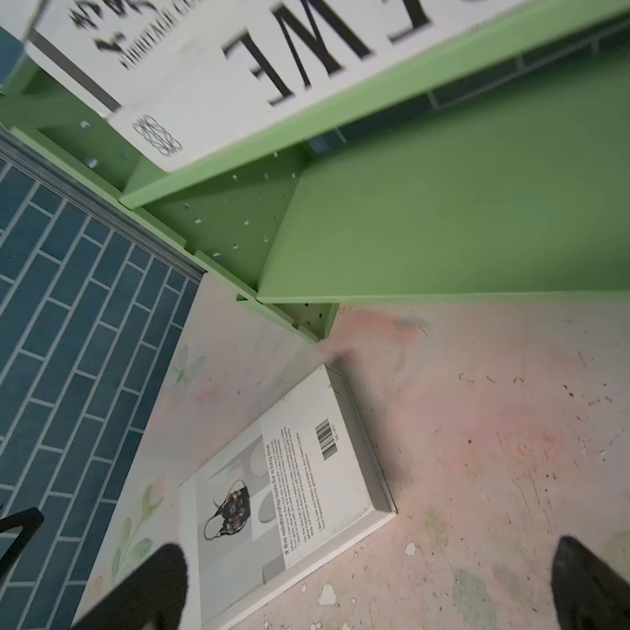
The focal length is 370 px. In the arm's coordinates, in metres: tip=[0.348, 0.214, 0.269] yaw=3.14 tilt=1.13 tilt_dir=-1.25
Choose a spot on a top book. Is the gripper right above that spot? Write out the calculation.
Top book: at (193, 72)
Where the gripper would land: (554, 585)
Error right in the image ≈ -0.047 m
Error up in the image ≈ 0.182 m
Image right, in the arm's axes = (cos(yaw), sin(yaw)) = (cos(3.14), sin(3.14)) = (-1.000, 0.002)
Image up, in the arm's axes = (-sin(yaw), cos(yaw)) = (-0.002, -1.000)
Move = error right · image right + error up · image up = -0.047 · (-1.000, 0.002) + 0.182 · (-0.002, -1.000) = (0.047, -0.182) m
Goal = tip + move = (0.348, 0.214) + (0.047, -0.182) = (0.395, 0.032) m
Length of the move = √(0.047² + (-0.182)²) = 0.188 m
Lined up (within 0.02 m)? 0.188 ≥ 0.02, so no
